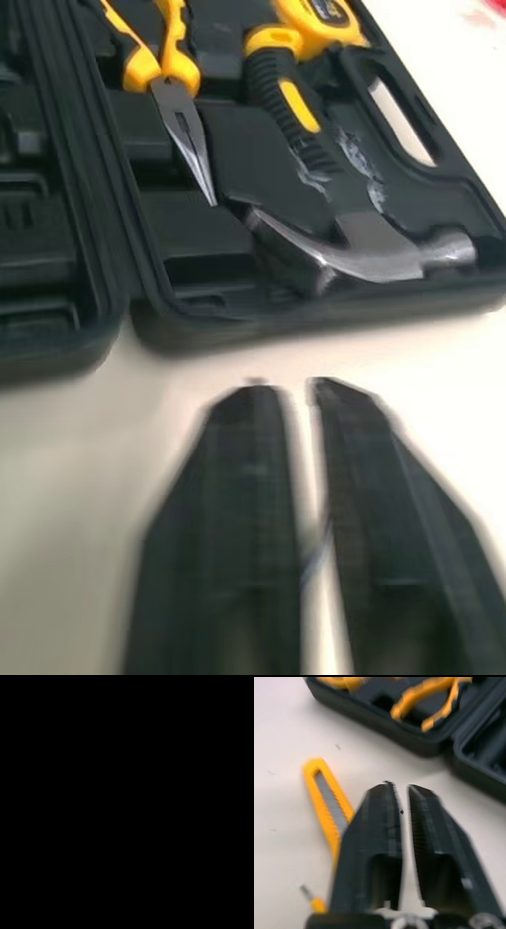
depth of the spot at pixel x=465, y=707
A: 32.4 cm
B: 18.0 cm
C: 104.6 cm
D: 58.2 cm
B
Estimate the distance from the camera to the spot at pixel x=495, y=718.
A: 18.2 cm
B: 3.3 cm
C: 10.3 cm
D: 5.8 cm
A
From the camera's point of view, which is nearer: the spot at pixel x=318, y=785 or the spot at pixel x=430, y=809?
A: the spot at pixel x=430, y=809
B: the spot at pixel x=318, y=785
A
Which object lies further away from the lens, the spot at pixel x=462, y=740 or the spot at pixel x=477, y=861?
A: the spot at pixel x=477, y=861
B: the spot at pixel x=462, y=740
B
